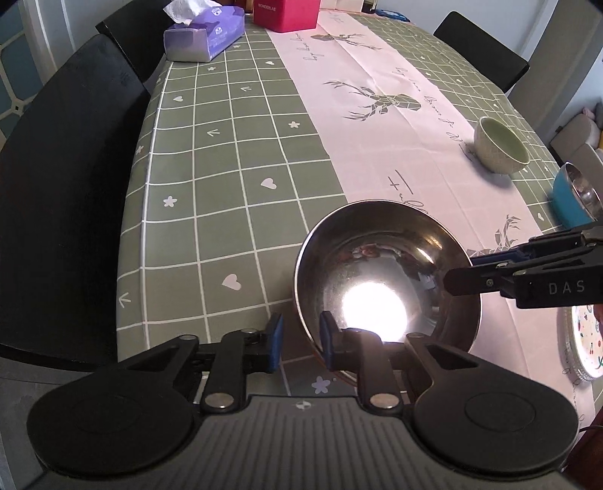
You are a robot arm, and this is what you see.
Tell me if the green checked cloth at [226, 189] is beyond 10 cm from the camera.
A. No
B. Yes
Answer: B.
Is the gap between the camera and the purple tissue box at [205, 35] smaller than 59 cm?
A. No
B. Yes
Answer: B.
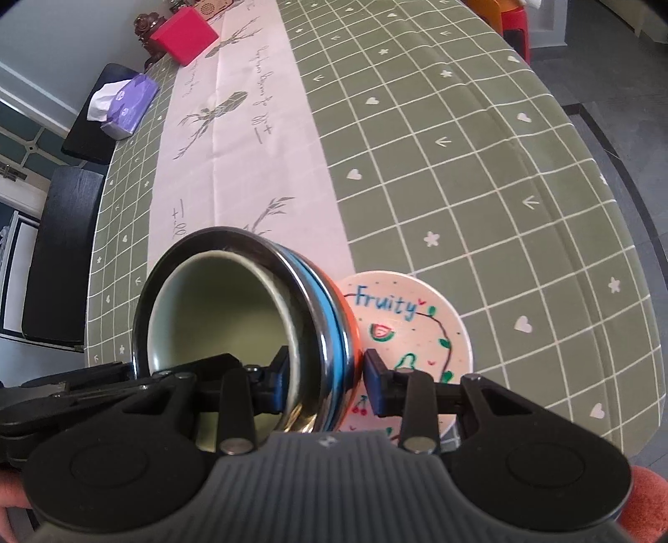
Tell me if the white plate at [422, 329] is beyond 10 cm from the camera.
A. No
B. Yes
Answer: B.
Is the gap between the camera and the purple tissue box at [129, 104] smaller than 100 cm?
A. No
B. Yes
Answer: B.
